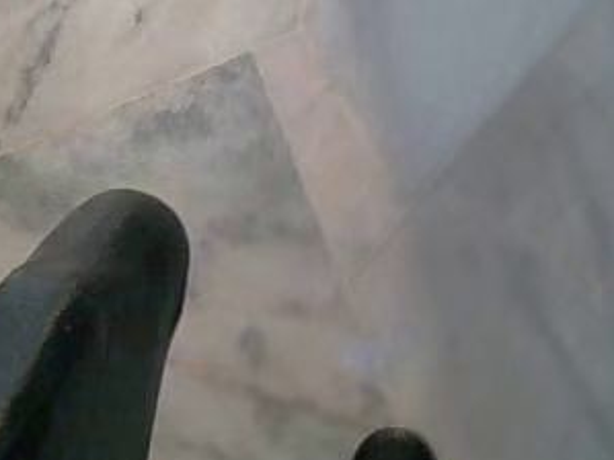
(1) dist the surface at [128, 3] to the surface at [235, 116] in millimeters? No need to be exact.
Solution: around 135 millimeters
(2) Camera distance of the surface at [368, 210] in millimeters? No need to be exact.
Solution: around 646 millimeters
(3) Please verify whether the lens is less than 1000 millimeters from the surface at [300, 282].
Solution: yes
